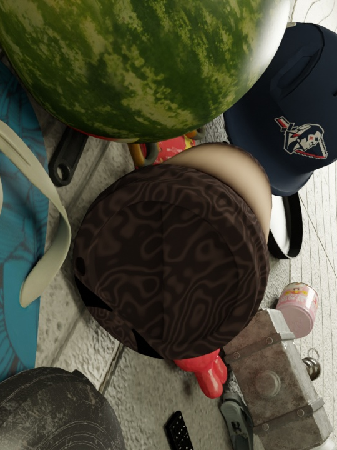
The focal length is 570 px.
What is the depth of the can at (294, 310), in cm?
95.7
